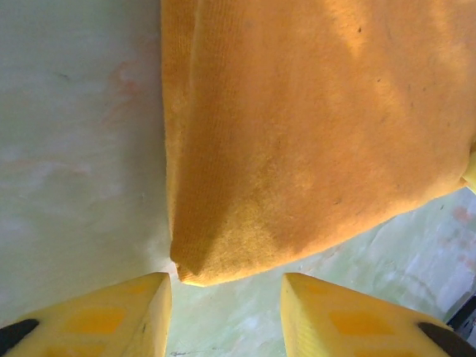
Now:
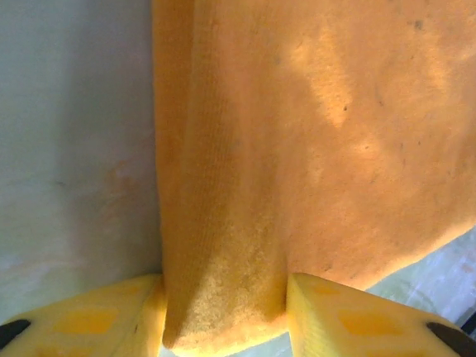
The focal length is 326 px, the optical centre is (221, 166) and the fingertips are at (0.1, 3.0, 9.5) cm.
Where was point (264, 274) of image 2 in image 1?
[276, 191]
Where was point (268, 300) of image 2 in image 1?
[279, 223]
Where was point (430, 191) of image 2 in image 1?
[429, 140]
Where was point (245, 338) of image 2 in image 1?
[252, 261]
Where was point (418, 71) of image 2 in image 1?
[419, 9]
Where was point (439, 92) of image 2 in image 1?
[440, 36]
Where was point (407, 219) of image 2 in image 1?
[410, 164]
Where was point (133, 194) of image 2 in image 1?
[138, 100]
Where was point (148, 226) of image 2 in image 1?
[152, 139]
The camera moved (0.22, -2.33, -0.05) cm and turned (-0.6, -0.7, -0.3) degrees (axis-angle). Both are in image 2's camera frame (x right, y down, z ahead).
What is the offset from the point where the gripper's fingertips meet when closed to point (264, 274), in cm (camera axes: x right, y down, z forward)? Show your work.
In image 1: (276, 191)
Lens distortion: small
With the camera's turn undone = (276, 191) rotated by (0.6, 0.7, 0.3) degrees = (280, 188)
Parallax in y = 188 - 274 = -86 px
Pixels from centre = 188 - 166 = 22 px
Depth = (focal length * move down - pixels from centre * move ahead) / parallax = (326 * (-2.33) - 22 * (-0.05)) / (-86) = (-759.58 - (-1.1)) / (-86) = -758.48 / (-86) = 8.8 cm
Right of the camera = (x - centre x) * depth / focal length = (264 - 221) * 8.8 / 326 = 1.2 cm
Down from the camera = (y - centre y) * depth / focal length = (274 - 166) * 8.8 / 326 = 2.9 cm
Offset = (right, down, depth) - fingertips = (1.2, 2.9, 8.8) - (0.1, 3.0, 9.5) = (1.1, -0.1, -0.7) cm
Would closing now pinch that exact spot? yes
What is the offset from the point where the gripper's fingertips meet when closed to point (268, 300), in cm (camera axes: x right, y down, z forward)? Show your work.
In image 1: (279, 223)
Lens distortion: small
With the camera's turn undone = (279, 223) rotated by (0.6, 0.7, 0.3) degrees = (283, 220)
Parallax in y = 220 - 300 = -80 px
Pixels from centre = 220 - 166 = 54 px
Depth = (focal length * move down - pixels from centre * move ahead) / parallax = (326 * (-2.33) - 54 * (-0.05)) / (-80) = (-759.58 - (-2.7)) / (-80) = -756.88 / (-80) = 9.5 cm
Right of the camera = (x - centre x) * depth / focal length = (268 - 221) * 9.5 / 326 = 1.4 cm
Down from the camera = (y - centre y) * depth / focal length = (300 - 166) * 9.5 / 326 = 3.9 cm
Offset = (right, down, depth) - fingertips = (1.4, 3.9, 9.5) - (0.1, 3.0, 9.5) = (1.3, 0.9, 0.0) cm
Would closing now pinch that exact spot? yes
